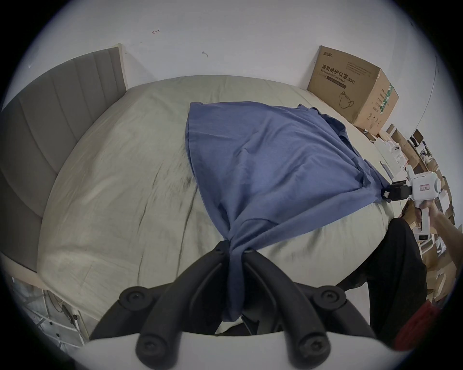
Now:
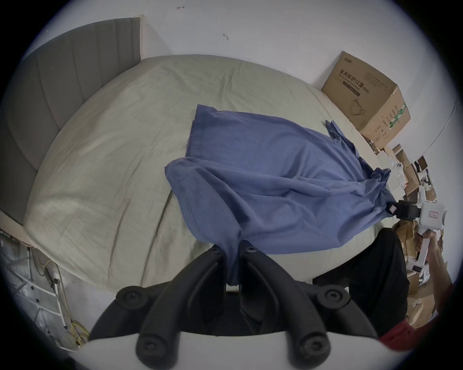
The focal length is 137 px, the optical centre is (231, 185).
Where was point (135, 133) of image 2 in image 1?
[133, 177]
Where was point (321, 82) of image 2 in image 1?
[305, 82]
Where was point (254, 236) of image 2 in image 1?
hidden
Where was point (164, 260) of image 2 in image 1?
hidden
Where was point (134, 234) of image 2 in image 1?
[155, 283]
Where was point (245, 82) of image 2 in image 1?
[233, 100]
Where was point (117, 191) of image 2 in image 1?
[128, 242]
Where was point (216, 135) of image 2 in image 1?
[215, 168]
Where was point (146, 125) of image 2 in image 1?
[143, 167]
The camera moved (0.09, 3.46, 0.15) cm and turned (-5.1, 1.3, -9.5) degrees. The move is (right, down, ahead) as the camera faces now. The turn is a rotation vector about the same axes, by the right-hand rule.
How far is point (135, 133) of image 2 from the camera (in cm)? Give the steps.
In image 1: (133, 177)
Lens distortion: too large to triangulate
Depth ≈ 21.0 cm
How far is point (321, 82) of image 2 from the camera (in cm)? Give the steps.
In image 1: (305, 82)
Lens distortion: too large to triangulate
Depth ≈ 82.7 cm
